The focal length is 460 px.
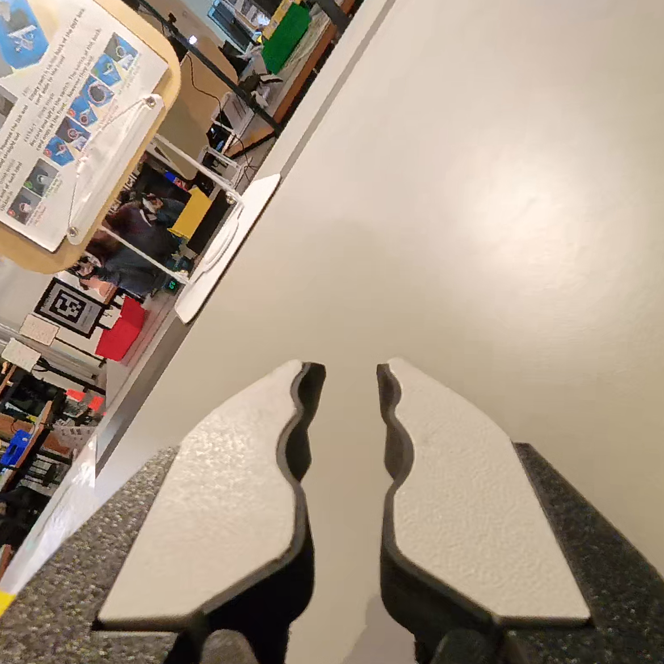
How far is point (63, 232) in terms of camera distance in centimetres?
63.4

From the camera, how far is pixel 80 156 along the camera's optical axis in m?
0.633

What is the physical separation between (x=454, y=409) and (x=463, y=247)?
0.147 m

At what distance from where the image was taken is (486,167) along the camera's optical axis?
25.5 cm

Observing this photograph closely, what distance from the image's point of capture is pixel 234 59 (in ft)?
7.796

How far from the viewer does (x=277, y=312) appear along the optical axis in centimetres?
38.4

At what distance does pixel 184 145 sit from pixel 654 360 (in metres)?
2.027

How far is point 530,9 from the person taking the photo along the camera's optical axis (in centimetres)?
31.5

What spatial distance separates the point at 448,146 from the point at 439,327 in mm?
146

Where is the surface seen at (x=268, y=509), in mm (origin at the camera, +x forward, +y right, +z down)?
(76, -11, 31)

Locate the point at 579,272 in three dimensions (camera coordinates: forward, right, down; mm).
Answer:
(167, 90, -19)

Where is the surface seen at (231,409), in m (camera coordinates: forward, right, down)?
(0.103, -0.023, 0.019)

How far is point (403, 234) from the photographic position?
0.941 feet

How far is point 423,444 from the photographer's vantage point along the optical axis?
9.0cm

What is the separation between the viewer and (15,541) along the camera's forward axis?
11.125 feet
